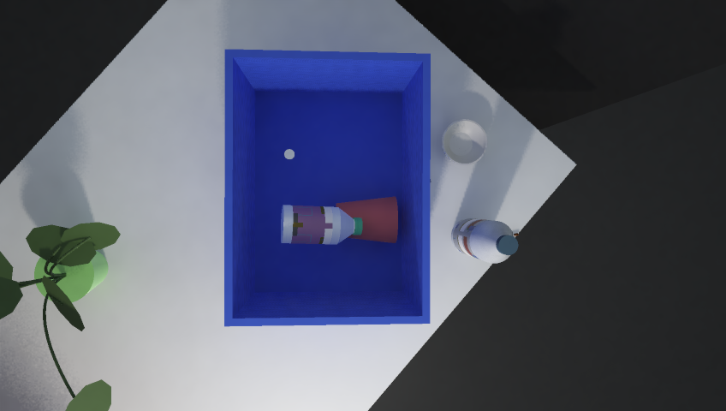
The bottle at (317, 224) and the bowl at (464, 142) are 346 mm apart.
Looking at the bottle at (317, 224) and the point at (518, 98), what sits nearer the lens is the bottle at (317, 224).
The cup at (375, 218) lies at roughly 872 mm from the camera.
